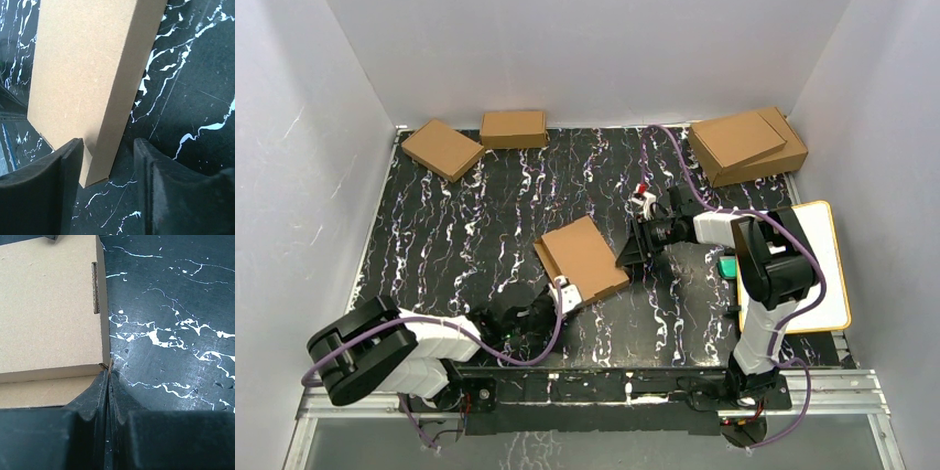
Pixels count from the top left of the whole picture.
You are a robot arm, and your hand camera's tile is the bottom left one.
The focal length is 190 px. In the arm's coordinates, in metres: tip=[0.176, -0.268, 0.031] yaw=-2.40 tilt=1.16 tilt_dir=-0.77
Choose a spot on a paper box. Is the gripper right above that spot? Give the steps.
Paper box: pixel (25, 303)
Where the gripper would land: (111, 381)
Error right in the image ≈ -0.070 m
Error up in the image ≈ 0.063 m
Image right, in the arm's axes = (cos(yaw), sin(yaw)) = (cos(-2.40), sin(-2.40)) = (-0.737, -0.675)
Image up, in the arm's axes = (-sin(yaw), cos(yaw)) = (0.675, -0.737)
Move = error right × image right + error up × image up = -0.070 × (-0.737, -0.675) + 0.063 × (0.675, -0.737) = (0.094, 0.001) m
Target = tip + move = (0.176, -0.268) + (0.094, 0.001) = (0.270, -0.267) m
Distance to move = √(0.094² + 0.001²) = 0.094 m
Lined up (within 0.02 m)? 0.094 ≥ 0.02, so no
